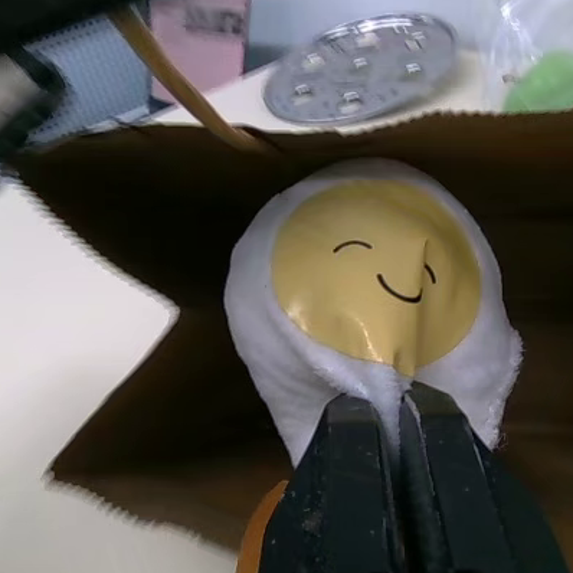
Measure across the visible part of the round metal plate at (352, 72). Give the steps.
True size ≈ 21.2 cm
Opposite edges: (263, 94), (458, 48)
Size in pixels = √((458 - 263)² + (94 - 48)²) = 200 px
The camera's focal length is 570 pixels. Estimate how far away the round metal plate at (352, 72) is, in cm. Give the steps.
Depth = focal length · true size / size in pixels = 570 · 21.2 / 200 = 60.4 cm
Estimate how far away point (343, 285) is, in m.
0.107
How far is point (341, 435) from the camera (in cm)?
7.7
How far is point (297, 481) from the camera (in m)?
0.073
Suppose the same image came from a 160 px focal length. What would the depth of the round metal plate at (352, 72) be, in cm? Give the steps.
Depth = focal length · true size / size in pixels = 160 · 21.2 / 200 = 17.0 cm
